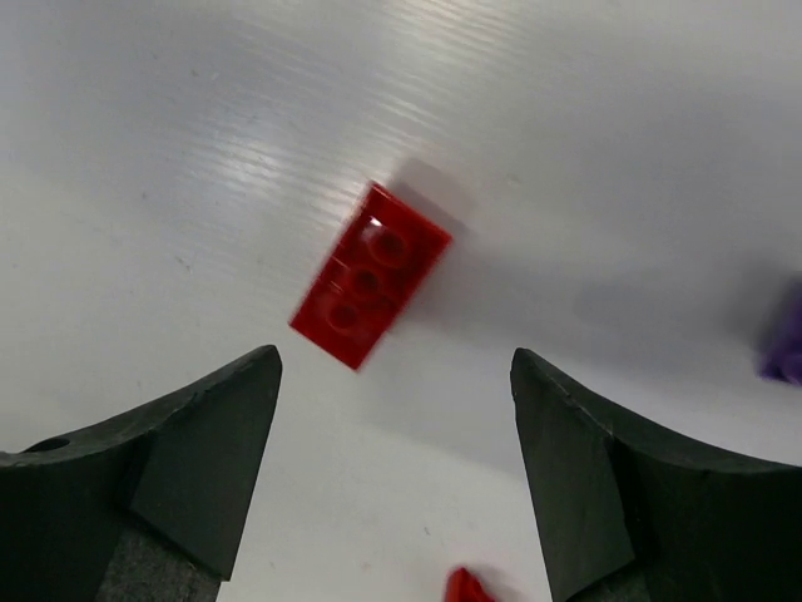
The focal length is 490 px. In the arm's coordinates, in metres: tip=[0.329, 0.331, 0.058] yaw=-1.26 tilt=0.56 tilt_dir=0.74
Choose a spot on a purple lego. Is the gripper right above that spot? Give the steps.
Purple lego: at (781, 364)
Where the gripper would land: (425, 309)
Gap right in the picture ≈ 0.119 m
Gap up in the picture ≈ -0.006 m
Picture right, in the arm's axes = (cos(yaw), sin(yaw)) = (cos(-1.26), sin(-1.26)) = (0.306, -0.952)
Picture up, in the arm's axes = (-sin(yaw), cos(yaw)) = (0.952, 0.306)
Move = gap right × picture right + gap up × picture up = 0.119 × (0.306, -0.952) + (-0.006) × (0.952, 0.306) = (0.031, -0.115) m
New position = tip + move = (0.329, 0.331) + (0.031, -0.115) = (0.360, 0.216) m
Length of the move = √(0.031² + (-0.115)²) = 0.119 m
Lined up (within 0.02 m)? 0.119 ≥ 0.02, so no
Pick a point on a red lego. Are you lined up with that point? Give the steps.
Red lego: at (389, 247)
Where the gripper would land: (425, 309)
Gap right in the picture ≈ -0.008 m
Gap up in the picture ≈ 0.029 m
Picture right, in the arm's axes = (cos(yaw), sin(yaw)) = (cos(-1.26), sin(-1.26)) = (0.306, -0.952)
Picture up, in the arm's axes = (-sin(yaw), cos(yaw)) = (0.952, 0.306)
Move = gap right × picture right + gap up × picture up = -0.008 × (0.306, -0.952) + 0.029 × (0.952, 0.306) = (0.025, 0.016) m
New position = tip + move = (0.329, 0.331) + (0.025, 0.016) = (0.354, 0.347) m
Length of the move = √(0.025² + 0.016²) = 0.030 m
Lined up (within 0.02 m)? 0.030 ≥ 0.02, so no
